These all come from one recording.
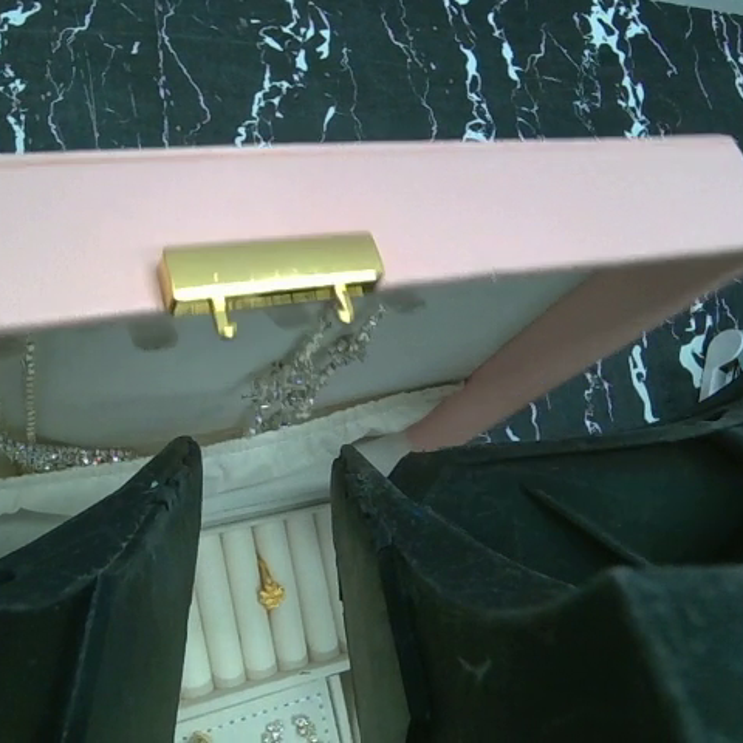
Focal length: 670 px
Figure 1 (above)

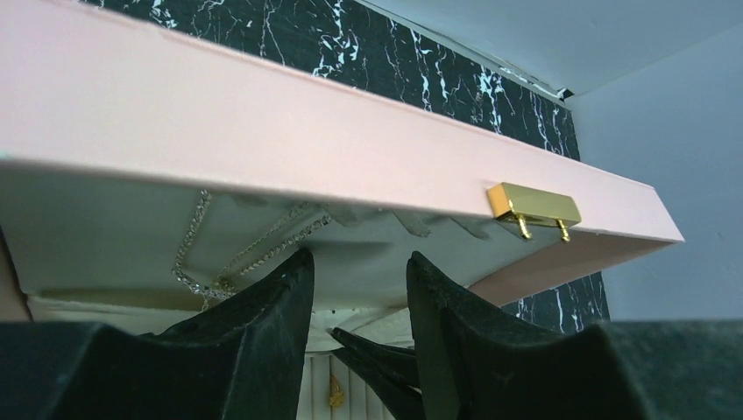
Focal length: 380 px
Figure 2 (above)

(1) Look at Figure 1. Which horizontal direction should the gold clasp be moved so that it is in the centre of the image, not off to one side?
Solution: Right
